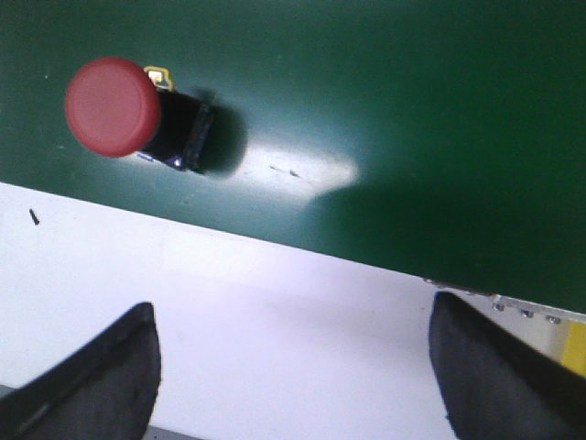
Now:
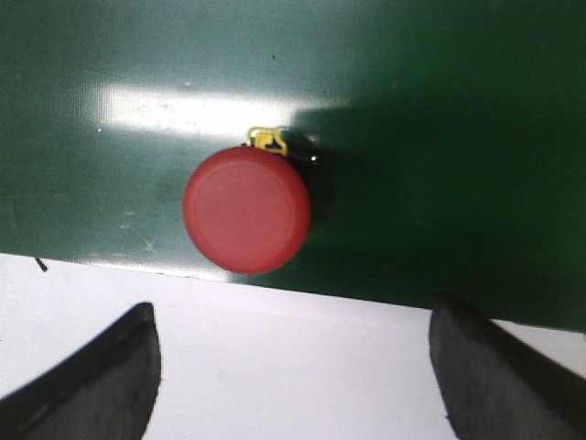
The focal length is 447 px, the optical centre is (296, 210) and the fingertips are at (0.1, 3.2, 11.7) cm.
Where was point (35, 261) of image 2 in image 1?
[29, 215]
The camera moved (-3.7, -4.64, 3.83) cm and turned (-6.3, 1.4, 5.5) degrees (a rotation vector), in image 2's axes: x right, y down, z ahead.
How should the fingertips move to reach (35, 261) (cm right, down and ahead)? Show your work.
Match in image 1: (29, 215)
Lens distortion: small
Without the rotation = (29, 215) rotated by (6.3, -1.4, -5.5) degrees = (13, 192)
Parallax in y = 192 - 261 = -69 px
Pixels from centre = 192 - 210 = -18 px
Depth = (focal length * move down - pixels from centre * move ahead) / parallax = (447 * (-4.64) - (-18) * 3.83) / (-69) = (-2074.08 - (-68.94)) / (-69) = -2005.14 / (-69) = 29.1 cm
Right of the camera ≈ -16.8 cm
Down from the camera ≈ 3.3 cm
From the fingertips = (right, down, depth) - fingertips = (-16.8, 3.3, 29.1) - (0.1, 3.2, 11.7) = (-16.9, 0.1, 17.4) cm
Is that point where the fingertips would close? no
